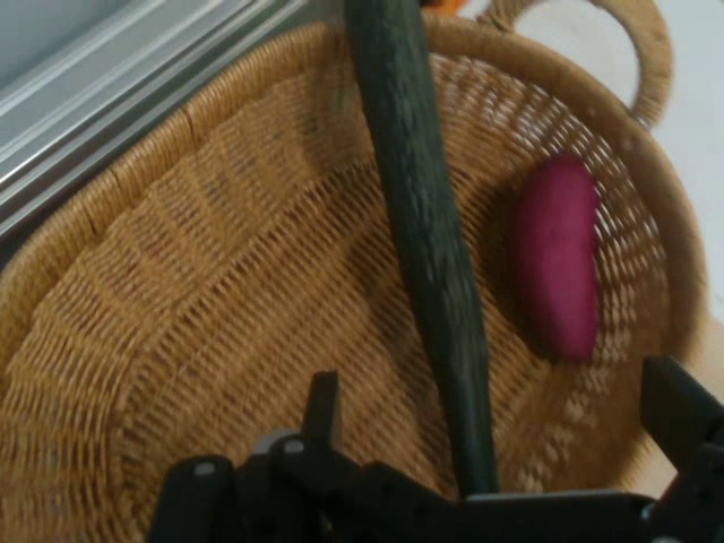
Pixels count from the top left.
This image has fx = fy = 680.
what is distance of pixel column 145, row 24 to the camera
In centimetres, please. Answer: 52.4 cm
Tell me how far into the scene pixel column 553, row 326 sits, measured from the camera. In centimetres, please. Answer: 35.6 cm
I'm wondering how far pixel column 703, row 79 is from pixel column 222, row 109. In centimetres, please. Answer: 31.1 cm
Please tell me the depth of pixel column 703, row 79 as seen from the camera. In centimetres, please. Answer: 44.7 cm
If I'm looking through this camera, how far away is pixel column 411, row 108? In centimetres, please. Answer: 32.0 cm
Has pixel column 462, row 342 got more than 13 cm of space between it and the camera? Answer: yes
